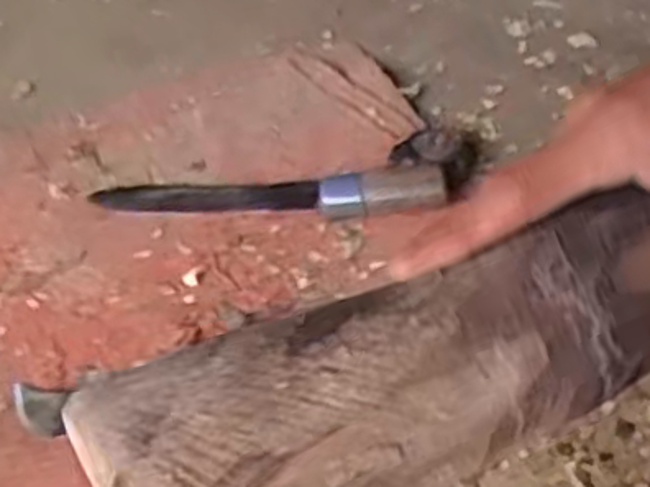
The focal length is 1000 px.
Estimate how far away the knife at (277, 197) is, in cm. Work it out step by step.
Opposite edges: (94, 203), (448, 179)
Real span across the line of sight ≈ 30.9 cm
Span in the image = √((448 − 94)² + (203 − 179)²) = 355 px
Distance = focal length × real span ÷ span in the image = 1000 × 30.9 ÷ 355 = 87.0 cm
